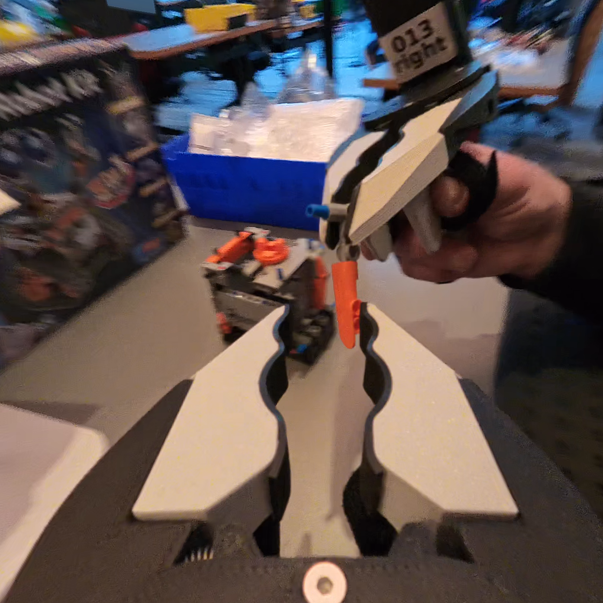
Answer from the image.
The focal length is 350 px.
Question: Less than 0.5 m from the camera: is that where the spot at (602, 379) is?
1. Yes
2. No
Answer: 1

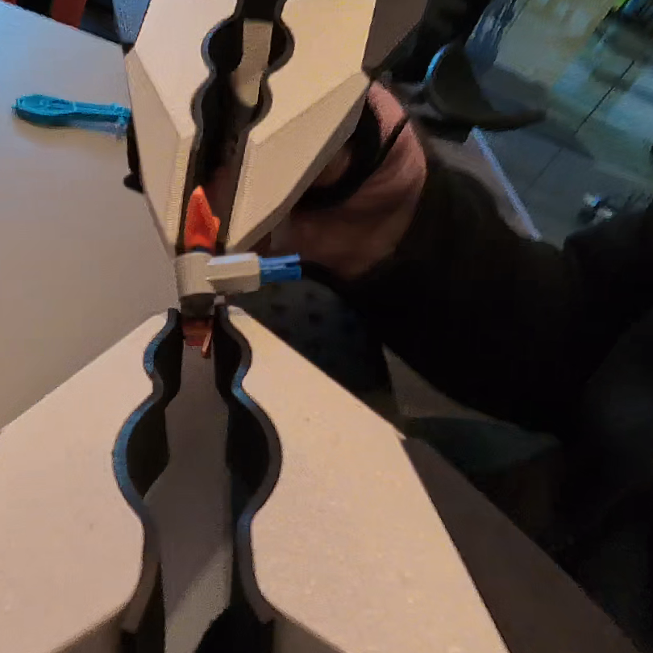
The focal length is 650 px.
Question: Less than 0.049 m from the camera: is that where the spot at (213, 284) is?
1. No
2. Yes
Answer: 1

